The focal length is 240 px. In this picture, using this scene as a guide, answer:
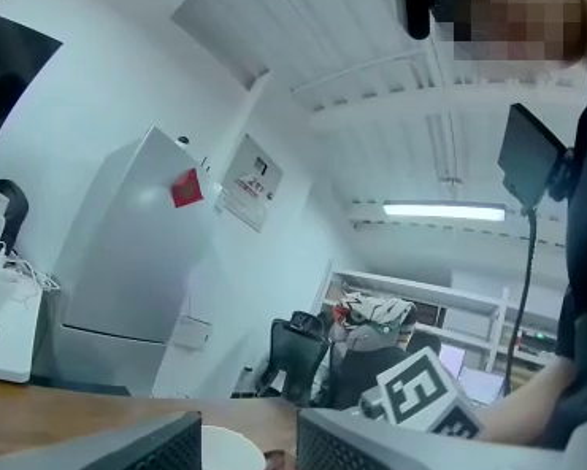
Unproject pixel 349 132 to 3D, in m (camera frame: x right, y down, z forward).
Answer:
(0.566, -1.015, 2.404)

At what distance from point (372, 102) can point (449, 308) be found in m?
2.307

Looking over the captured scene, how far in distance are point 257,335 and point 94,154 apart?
71.46 inches

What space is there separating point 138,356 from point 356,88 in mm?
2431

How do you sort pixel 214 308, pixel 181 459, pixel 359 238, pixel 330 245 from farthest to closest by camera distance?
pixel 359 238 > pixel 330 245 > pixel 214 308 > pixel 181 459

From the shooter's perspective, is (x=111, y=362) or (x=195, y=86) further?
(x=195, y=86)

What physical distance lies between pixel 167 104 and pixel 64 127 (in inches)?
25.90

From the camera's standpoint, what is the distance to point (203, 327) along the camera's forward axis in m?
1.458

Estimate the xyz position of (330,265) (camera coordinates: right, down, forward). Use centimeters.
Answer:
(47.9, 38.4, 307.6)

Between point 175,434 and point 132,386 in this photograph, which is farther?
point 132,386

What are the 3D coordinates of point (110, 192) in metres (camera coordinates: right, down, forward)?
(-0.684, -0.196, 0.768)

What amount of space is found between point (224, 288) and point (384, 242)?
8.409 ft

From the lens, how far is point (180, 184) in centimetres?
97.5

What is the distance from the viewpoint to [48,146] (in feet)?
2.825

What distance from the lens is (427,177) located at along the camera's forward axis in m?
2.514

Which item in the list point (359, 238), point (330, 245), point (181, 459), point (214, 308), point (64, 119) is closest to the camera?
point (181, 459)

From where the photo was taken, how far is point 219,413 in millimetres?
416

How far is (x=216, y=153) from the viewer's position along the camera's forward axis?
5.587ft

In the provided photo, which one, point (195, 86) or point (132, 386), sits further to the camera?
point (195, 86)

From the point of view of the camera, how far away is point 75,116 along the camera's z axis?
0.965 m

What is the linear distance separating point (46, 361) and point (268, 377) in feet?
4.936

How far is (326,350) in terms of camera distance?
60.57 inches

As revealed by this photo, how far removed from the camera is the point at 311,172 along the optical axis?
94.12 inches
